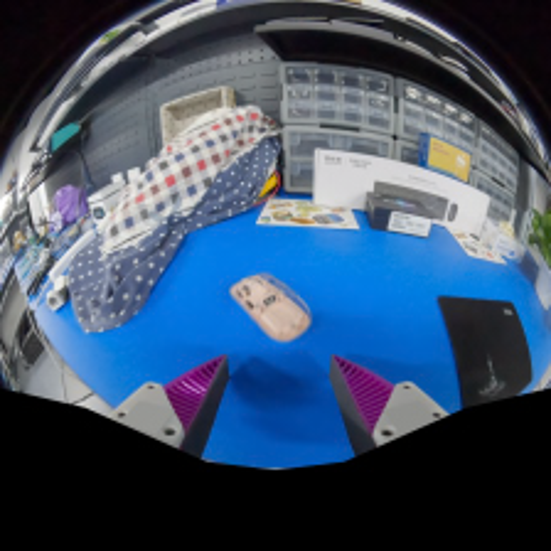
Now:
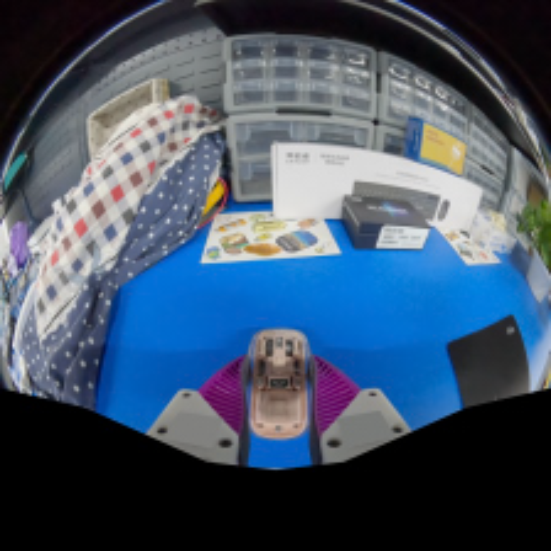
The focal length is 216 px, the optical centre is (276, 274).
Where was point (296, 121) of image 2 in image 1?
[334, 134]
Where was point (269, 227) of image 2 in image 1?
[309, 210]
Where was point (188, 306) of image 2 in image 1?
[243, 245]
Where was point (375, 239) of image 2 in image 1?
[386, 222]
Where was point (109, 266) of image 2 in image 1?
[185, 214]
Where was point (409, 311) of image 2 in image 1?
[406, 269]
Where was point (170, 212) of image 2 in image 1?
[238, 186]
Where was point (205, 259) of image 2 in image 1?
[259, 221]
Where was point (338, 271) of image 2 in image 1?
[354, 239]
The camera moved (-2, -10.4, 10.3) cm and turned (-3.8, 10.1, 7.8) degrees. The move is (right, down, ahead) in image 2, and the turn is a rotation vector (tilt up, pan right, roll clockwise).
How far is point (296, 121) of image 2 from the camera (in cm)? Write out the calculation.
Match in image 1: (334, 134)
Lens distortion: too large to triangulate
Depth ≈ 32.0 cm
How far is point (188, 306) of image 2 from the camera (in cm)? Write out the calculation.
Match in image 1: (243, 245)
Lens distortion: too large to triangulate
Depth ≈ 25.5 cm
